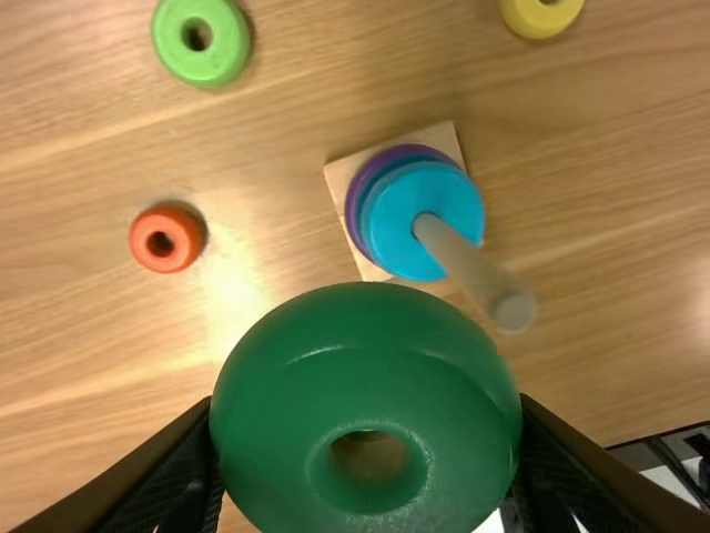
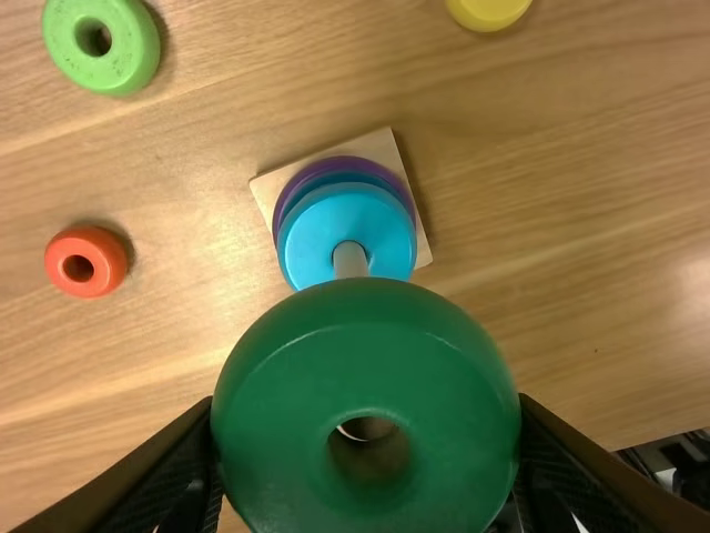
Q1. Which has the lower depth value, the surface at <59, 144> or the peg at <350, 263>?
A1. the peg at <350, 263>

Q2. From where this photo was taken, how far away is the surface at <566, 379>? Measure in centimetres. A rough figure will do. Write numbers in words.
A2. thirty-two centimetres

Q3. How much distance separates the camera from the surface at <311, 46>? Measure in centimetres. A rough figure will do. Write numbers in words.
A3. twenty-three centimetres

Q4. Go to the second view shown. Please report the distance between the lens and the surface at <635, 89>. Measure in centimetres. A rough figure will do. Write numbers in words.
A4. twenty-five centimetres

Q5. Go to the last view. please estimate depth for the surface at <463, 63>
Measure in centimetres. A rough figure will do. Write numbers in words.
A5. twenty-four centimetres

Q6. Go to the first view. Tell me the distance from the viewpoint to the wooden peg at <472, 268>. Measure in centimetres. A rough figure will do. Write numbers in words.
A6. fourteen centimetres

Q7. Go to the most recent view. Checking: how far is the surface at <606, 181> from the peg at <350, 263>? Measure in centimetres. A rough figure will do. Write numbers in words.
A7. nineteen centimetres

